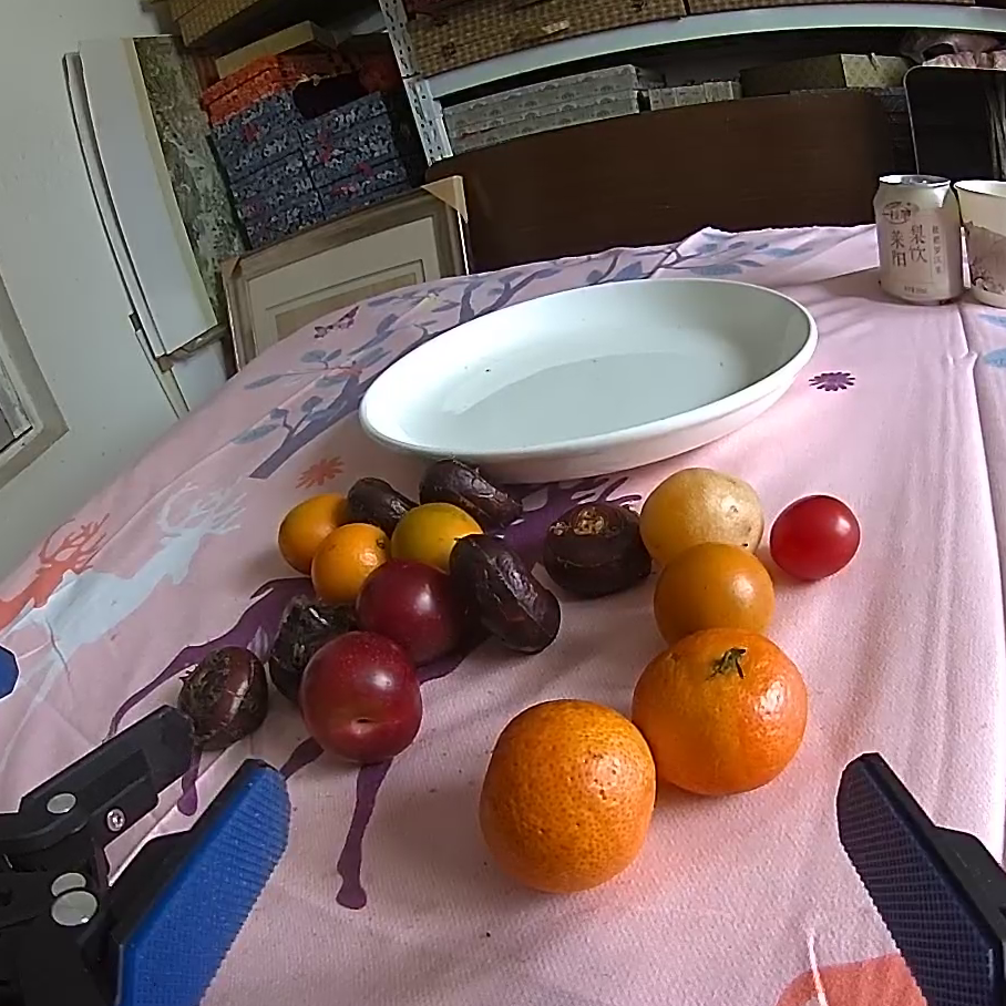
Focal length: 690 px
straight-line distance the white plate seen at (x=603, y=378) to the orange seen at (x=565, y=809) - 31 centimeters.
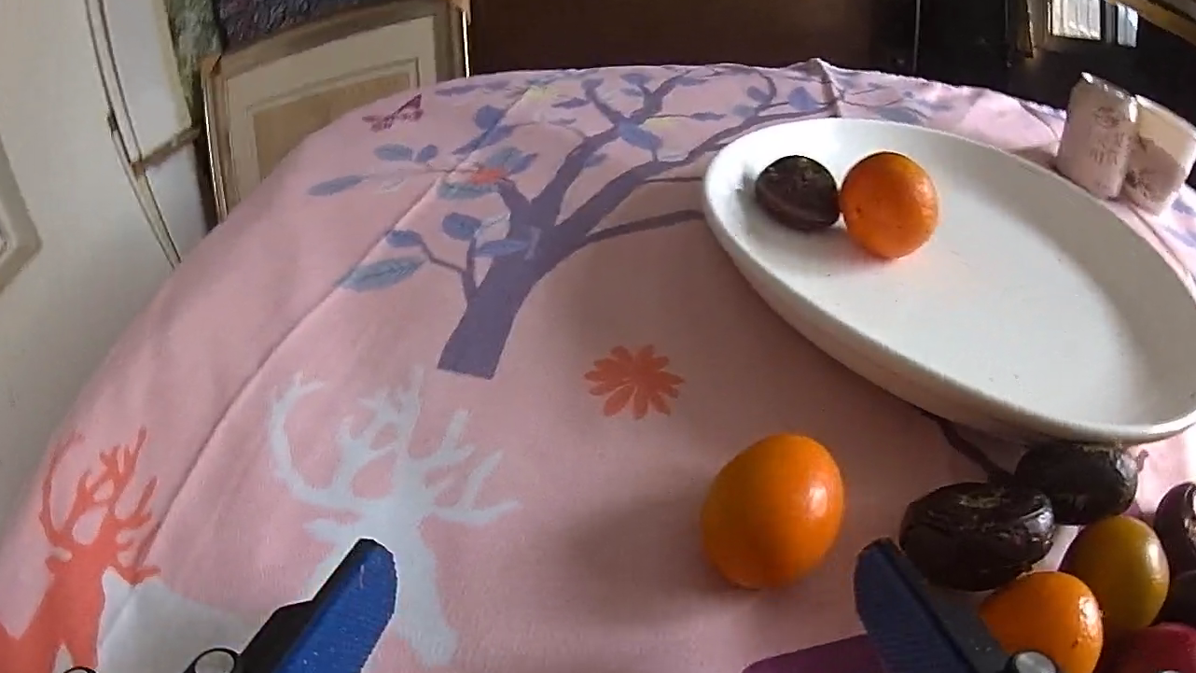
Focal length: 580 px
straight-line distance the orange seen at (x=772, y=508) to the dark brown fruit seen at (x=794, y=188) - 17 centimeters.
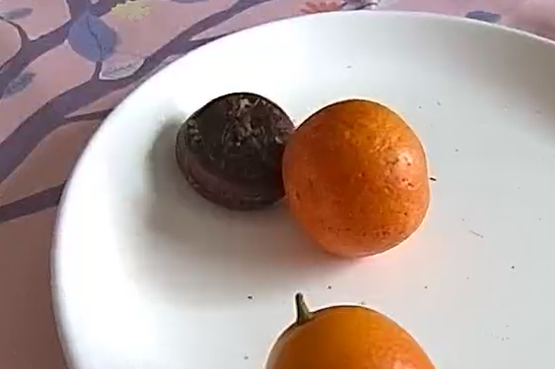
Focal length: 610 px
straight-line distance the dark brown round fruit seen at (x=235, y=139) to the orange seen at (x=355, y=170) - 5 centimeters.
